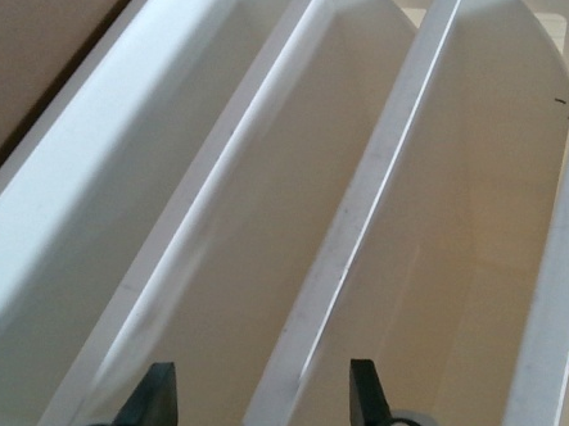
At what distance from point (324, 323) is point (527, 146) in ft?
0.569

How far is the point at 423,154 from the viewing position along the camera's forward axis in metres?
0.214

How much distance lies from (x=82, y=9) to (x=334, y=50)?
0.404 ft

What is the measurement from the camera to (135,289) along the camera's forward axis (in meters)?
0.186

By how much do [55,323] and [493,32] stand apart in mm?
239

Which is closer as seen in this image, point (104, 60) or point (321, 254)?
point (321, 254)

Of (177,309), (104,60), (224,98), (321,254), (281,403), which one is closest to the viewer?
(281,403)

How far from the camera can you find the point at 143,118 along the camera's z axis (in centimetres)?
25.0

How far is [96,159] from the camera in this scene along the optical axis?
233 mm

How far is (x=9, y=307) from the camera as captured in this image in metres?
0.212

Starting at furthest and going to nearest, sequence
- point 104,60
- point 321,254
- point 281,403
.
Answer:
point 104,60 → point 321,254 → point 281,403

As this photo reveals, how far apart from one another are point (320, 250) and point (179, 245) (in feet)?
0.188

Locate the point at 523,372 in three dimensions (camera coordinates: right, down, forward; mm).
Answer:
(62, 41, 128)

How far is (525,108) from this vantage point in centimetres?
24.3

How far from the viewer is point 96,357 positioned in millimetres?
176

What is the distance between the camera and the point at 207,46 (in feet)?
0.907

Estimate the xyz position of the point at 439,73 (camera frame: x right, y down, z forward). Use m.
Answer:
(0.065, -0.059, 0.205)

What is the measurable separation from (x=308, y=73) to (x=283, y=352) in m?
0.139

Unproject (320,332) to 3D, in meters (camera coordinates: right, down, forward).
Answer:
(0.011, 0.038, 0.157)

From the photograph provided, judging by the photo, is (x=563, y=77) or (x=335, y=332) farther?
(x=563, y=77)

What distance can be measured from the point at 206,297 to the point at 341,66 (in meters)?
0.140

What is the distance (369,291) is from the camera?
191mm
